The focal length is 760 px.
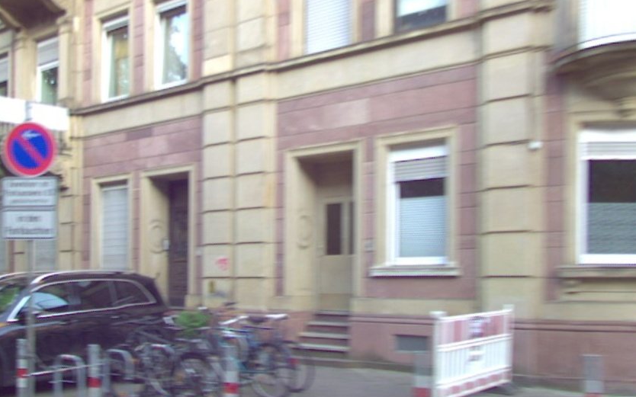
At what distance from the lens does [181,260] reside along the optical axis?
15522 mm

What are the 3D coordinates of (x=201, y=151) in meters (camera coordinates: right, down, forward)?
(-2.24, -0.88, 14.53)

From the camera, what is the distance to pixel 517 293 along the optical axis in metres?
10.8

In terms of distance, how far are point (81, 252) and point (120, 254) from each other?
1.17 meters

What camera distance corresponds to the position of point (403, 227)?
12.3 m

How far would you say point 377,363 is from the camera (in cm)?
1184

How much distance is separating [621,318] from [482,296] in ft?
5.78

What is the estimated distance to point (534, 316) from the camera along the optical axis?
10.7 metres

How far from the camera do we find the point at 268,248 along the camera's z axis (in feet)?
43.9

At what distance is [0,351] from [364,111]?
6712 millimetres

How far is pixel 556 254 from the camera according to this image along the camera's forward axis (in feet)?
35.3

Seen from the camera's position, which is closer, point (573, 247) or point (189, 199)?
point (573, 247)

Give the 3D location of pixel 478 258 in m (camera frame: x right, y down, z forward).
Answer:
(2.26, 0.86, 11.33)

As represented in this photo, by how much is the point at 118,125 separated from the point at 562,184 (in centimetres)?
910

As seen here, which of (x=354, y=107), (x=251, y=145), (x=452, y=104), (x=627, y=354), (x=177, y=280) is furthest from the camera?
(x=177, y=280)

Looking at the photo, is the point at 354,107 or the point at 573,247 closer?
the point at 573,247

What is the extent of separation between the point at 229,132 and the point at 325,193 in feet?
6.75

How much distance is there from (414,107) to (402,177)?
1043 millimetres

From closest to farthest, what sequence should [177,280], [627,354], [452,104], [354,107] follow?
[627,354] → [452,104] → [354,107] → [177,280]

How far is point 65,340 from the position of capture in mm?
7744

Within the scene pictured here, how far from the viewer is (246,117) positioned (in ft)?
45.0

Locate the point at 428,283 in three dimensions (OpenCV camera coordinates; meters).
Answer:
(1.63, 1.26, 11.72)

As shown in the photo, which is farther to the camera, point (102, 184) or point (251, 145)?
point (102, 184)
